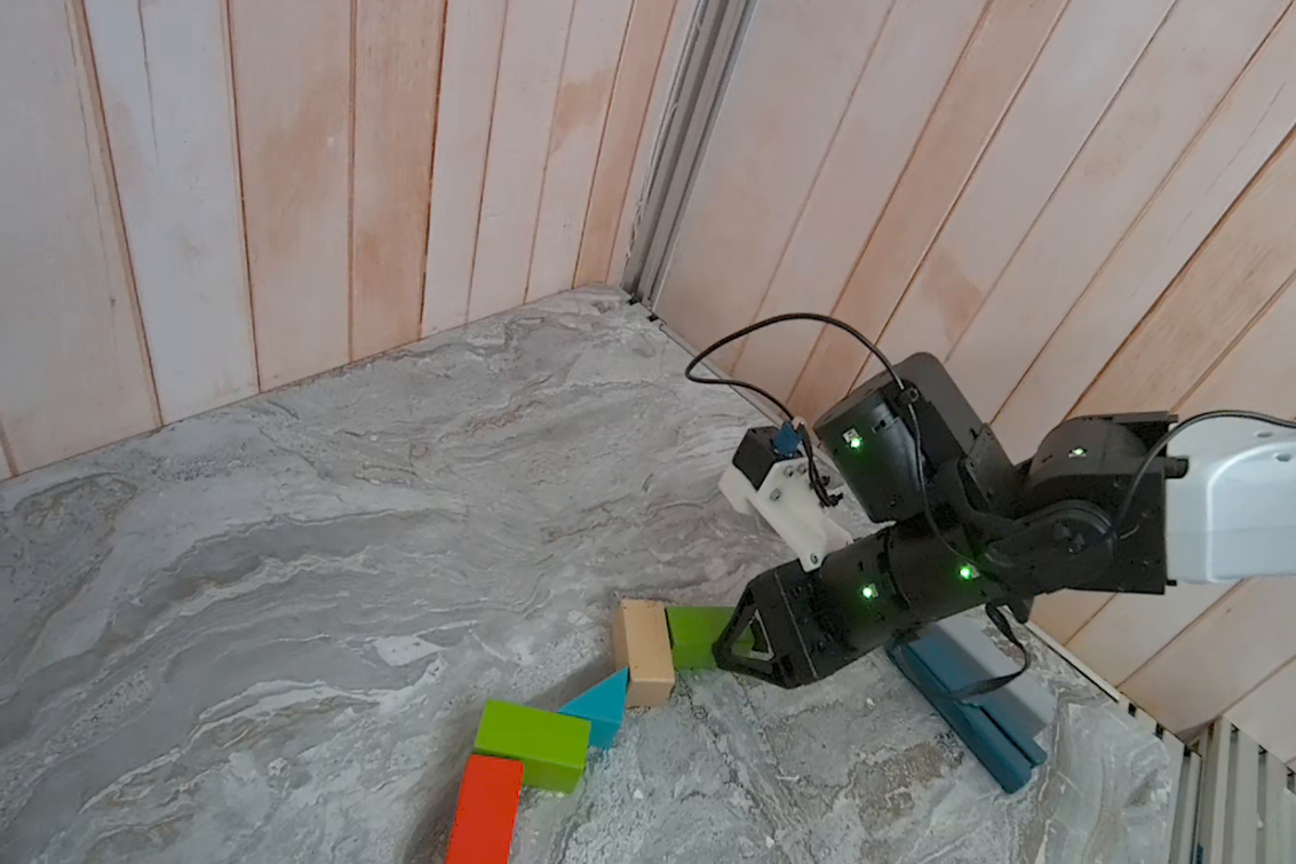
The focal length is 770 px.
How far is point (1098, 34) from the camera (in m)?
0.584
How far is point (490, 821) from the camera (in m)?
0.387
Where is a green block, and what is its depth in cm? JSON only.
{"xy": [538, 737], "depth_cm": 42.4}
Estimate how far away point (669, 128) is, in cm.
74.8
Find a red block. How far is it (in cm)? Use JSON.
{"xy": [476, 862], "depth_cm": 37.2}
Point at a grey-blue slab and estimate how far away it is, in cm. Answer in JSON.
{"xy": [80, 723], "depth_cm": 36.8}
